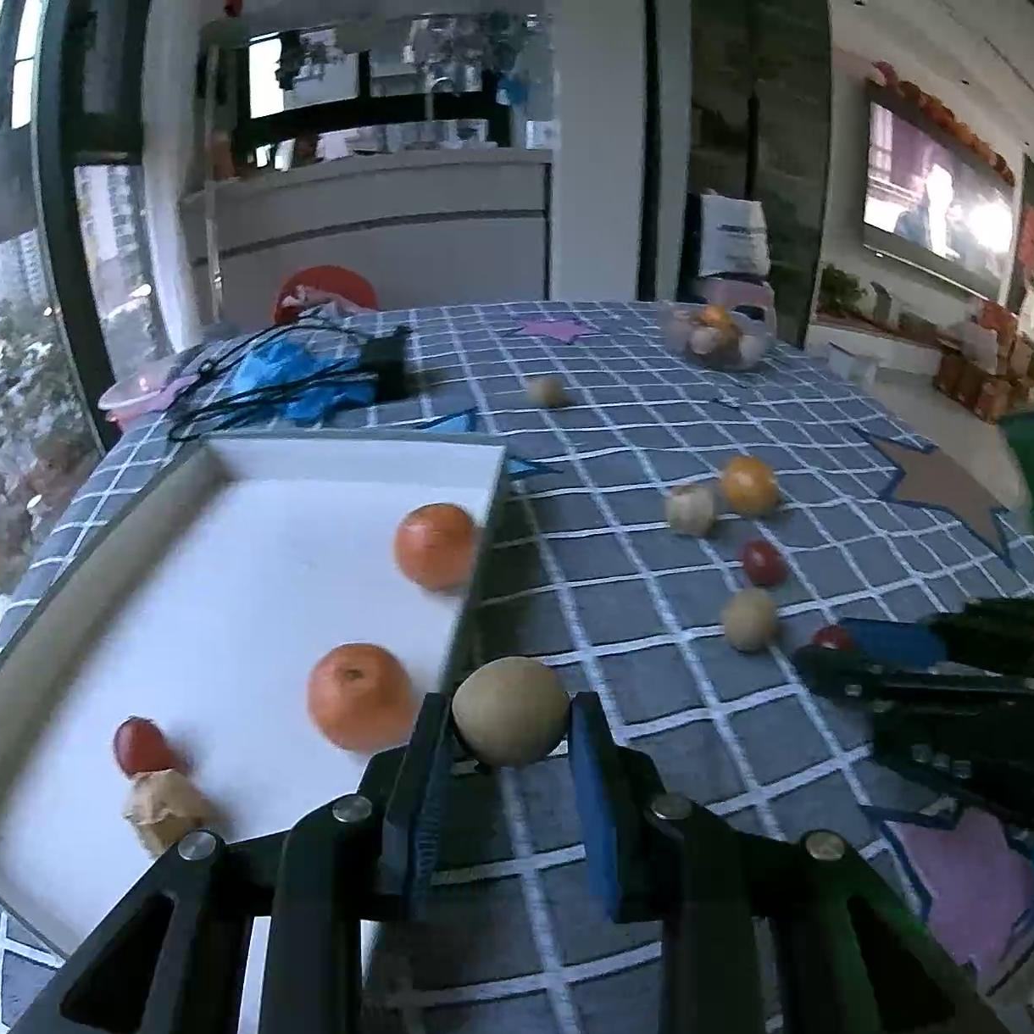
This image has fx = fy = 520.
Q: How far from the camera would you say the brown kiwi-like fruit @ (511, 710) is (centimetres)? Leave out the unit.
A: 10.9
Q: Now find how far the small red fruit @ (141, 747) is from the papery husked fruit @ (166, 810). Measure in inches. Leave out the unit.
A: 1.3
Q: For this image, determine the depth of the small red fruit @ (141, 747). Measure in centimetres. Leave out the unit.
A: 14.5
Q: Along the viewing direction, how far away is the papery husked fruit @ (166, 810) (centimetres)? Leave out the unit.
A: 12.5
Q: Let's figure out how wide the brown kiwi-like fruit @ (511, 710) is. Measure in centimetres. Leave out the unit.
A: 2.6
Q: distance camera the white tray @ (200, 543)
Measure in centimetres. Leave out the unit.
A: 26.1
